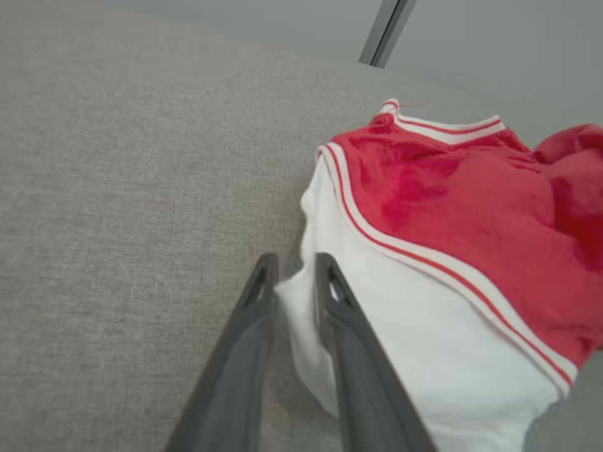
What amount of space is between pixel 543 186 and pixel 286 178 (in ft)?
0.46

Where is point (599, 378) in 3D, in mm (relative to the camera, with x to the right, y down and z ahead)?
(176, 90, 175)

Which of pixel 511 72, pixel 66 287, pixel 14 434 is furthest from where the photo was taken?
pixel 511 72

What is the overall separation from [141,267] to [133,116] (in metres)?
0.10

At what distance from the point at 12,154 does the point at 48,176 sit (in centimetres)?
2.4

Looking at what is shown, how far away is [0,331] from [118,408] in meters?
0.05

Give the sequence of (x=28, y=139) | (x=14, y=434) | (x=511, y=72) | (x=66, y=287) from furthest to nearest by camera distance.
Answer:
(x=511, y=72) → (x=28, y=139) → (x=66, y=287) → (x=14, y=434)

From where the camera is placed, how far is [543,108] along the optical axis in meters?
0.81

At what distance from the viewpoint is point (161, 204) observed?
153mm

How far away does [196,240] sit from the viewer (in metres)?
0.15

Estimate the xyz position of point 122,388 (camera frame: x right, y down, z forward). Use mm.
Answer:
(-63, 58, 110)

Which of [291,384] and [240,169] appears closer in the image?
[291,384]

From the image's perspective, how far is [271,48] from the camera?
0.32 m

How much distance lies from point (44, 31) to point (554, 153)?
373 mm

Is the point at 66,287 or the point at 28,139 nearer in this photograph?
the point at 66,287

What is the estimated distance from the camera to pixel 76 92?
0.611ft

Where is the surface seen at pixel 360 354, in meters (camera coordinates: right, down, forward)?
(0.013, 0.027, 0.067)

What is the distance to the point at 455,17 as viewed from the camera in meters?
0.61

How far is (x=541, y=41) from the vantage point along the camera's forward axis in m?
0.66

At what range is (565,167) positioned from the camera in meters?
0.17

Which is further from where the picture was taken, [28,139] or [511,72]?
[511,72]

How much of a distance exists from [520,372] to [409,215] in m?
0.08

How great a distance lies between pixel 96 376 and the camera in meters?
0.11
